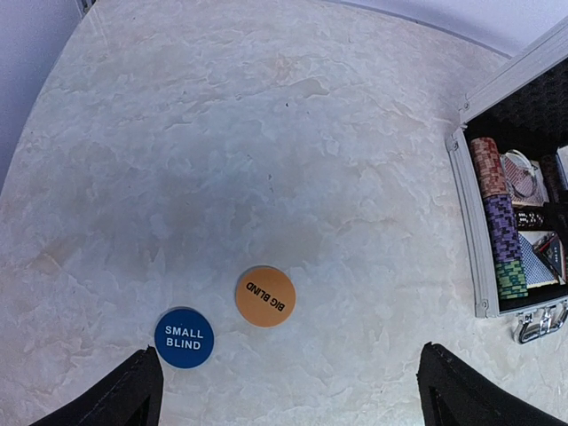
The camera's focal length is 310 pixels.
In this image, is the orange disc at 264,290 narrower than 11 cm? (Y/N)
Y

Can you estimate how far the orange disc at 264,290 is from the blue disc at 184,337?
8 cm

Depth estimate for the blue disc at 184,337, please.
23 cm

